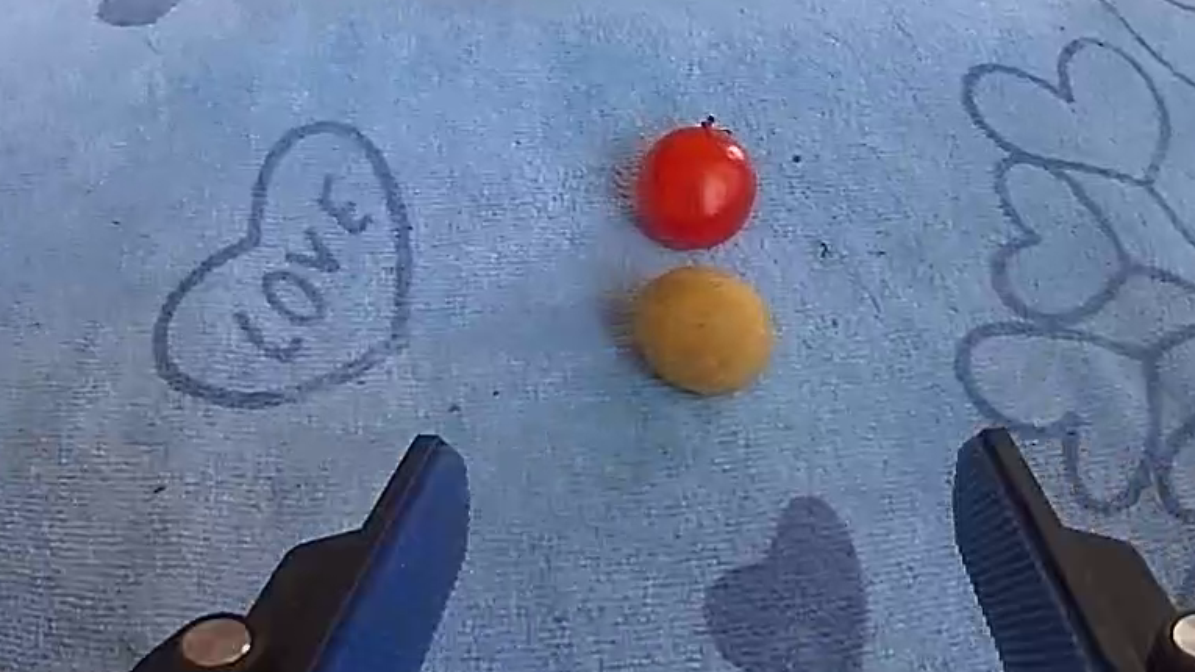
**Question:** Not the length, the width: how wide is the small yellow fruit near <699, 324>?
**Answer:** 0.026 m.

**Question:** From this vantage point, how far off is the small yellow fruit near <699, 324>?
**Answer:** 0.184 m.

